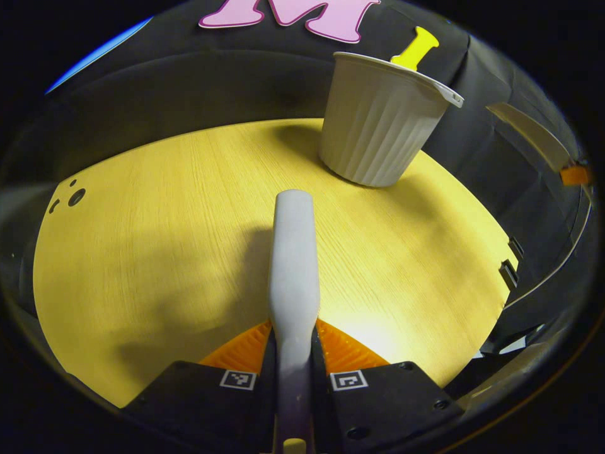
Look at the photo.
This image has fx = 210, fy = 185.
Input: what's the real distance the yellow wooden desktop at x=157, y=252 to the grey broom at x=293, y=252
Output: 18.0 cm.
Input: what depth is the yellow wooden desktop at x=157, y=252 at
Output: 19.8 cm.
Input: From this vantage point, how far off is the grey broom at x=293, y=252?
Output: 13.9 cm.
